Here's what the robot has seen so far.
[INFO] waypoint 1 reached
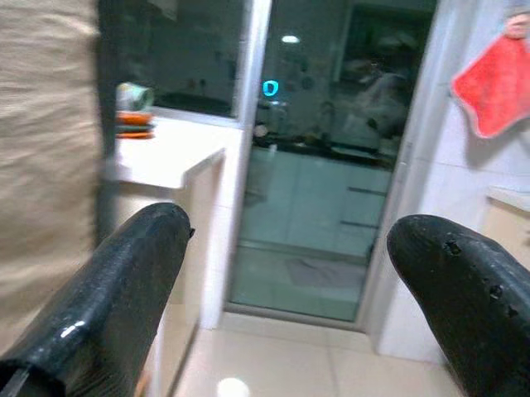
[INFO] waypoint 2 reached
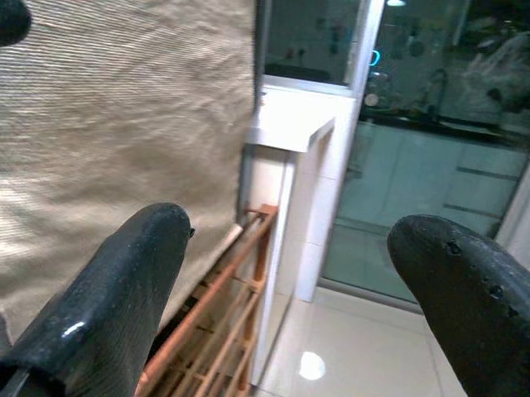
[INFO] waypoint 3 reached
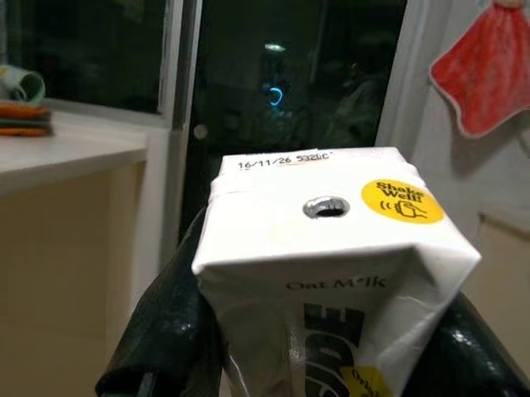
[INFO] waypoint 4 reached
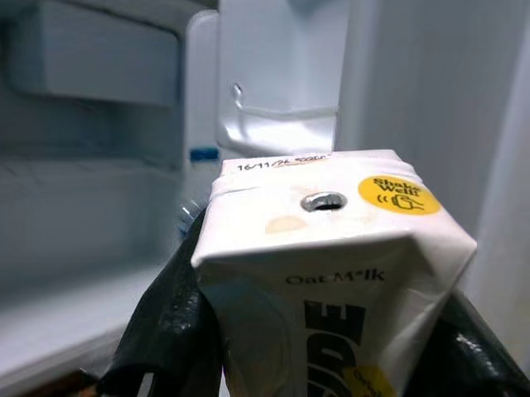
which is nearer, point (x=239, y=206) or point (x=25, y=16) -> Point (x=239, y=206).
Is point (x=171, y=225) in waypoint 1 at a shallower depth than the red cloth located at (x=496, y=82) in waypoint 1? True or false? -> True.
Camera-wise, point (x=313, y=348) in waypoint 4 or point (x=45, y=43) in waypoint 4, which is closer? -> Point (x=313, y=348) in waypoint 4.
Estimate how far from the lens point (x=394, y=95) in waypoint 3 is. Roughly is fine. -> 38 inches.
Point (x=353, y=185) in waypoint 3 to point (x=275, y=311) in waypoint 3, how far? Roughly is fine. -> 1 inch.
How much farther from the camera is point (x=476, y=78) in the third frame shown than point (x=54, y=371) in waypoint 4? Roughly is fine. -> 17 inches.
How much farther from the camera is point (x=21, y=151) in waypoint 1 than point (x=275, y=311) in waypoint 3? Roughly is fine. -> 10 inches.
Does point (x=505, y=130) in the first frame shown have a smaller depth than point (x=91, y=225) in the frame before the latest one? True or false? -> False.
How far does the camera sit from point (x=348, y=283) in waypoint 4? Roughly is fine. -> 2 inches.
